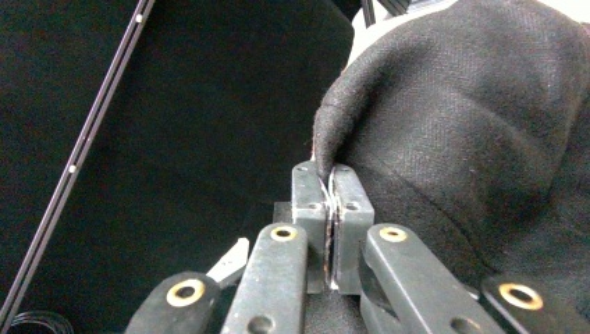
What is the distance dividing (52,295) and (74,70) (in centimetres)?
79.8

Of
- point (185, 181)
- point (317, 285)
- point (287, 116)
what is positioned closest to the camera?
point (317, 285)

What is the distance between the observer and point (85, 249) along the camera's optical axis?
1090 mm

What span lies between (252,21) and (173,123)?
1.654 ft

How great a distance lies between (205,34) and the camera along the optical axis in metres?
1.11

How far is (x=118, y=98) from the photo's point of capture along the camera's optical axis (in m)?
1.02

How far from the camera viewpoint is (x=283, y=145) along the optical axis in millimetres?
1374

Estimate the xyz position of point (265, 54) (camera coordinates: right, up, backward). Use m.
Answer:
(-0.121, 0.460, -1.243)

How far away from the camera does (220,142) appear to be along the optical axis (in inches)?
48.54

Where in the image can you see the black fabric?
(472, 125)

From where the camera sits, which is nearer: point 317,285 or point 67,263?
point 317,285

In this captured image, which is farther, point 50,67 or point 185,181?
point 185,181

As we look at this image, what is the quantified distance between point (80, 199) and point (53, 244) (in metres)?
0.18

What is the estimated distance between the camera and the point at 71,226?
3.432 ft

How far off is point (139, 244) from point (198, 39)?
81.3cm

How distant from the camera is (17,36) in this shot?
860 millimetres

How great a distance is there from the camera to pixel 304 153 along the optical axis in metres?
1.44

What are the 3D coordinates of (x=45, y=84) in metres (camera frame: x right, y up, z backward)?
(-0.756, 0.250, -0.910)
